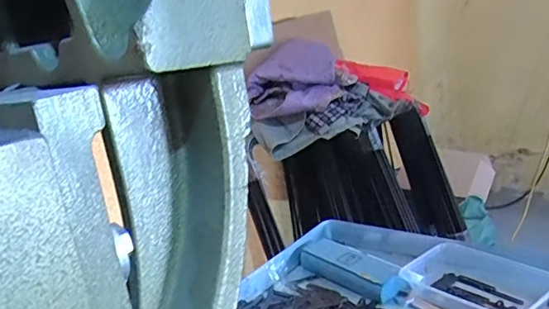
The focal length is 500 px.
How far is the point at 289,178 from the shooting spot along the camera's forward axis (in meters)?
1.85

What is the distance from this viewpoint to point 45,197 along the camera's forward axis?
154 millimetres

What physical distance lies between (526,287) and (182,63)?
60.3cm

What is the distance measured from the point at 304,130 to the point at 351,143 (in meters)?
0.15

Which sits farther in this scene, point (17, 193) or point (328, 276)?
point (328, 276)

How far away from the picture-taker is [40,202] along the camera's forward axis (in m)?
0.15

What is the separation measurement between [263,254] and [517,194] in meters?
1.35

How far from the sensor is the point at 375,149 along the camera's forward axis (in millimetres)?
1565

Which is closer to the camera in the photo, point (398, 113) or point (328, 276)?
point (328, 276)

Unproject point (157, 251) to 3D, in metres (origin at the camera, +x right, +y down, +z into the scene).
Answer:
(-0.052, 0.043, 0.224)

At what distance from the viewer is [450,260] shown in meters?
0.68

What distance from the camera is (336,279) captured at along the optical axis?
0.69m

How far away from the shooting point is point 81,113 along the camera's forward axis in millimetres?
164

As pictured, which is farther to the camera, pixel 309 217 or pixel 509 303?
pixel 309 217

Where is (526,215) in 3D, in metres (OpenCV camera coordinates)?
(1.033, 0.249, 2.058)

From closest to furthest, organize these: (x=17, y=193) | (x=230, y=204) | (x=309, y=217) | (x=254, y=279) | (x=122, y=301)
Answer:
(x=17, y=193) → (x=122, y=301) → (x=230, y=204) → (x=254, y=279) → (x=309, y=217)

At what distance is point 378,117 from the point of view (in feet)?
5.12

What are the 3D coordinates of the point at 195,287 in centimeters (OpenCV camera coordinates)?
(-3.5, 5.9, 22.3)

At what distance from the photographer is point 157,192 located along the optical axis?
0.22 m

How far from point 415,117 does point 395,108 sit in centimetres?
12.7

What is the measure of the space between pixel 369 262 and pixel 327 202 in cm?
108.6

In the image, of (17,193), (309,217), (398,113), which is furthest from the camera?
(309,217)

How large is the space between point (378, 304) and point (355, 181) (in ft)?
3.38
